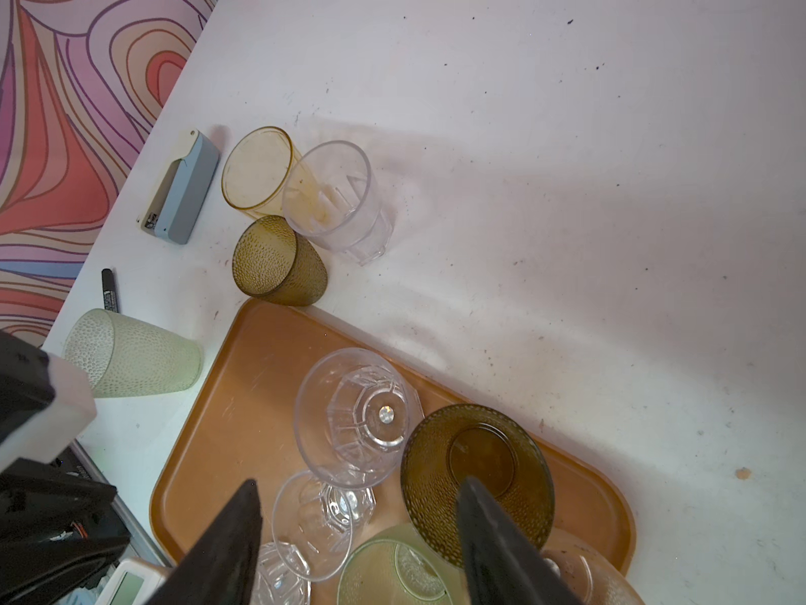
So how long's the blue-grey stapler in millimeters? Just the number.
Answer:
141
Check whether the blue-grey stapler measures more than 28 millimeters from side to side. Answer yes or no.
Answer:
Yes.
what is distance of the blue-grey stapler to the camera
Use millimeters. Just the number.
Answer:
455
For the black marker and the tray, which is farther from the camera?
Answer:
black marker
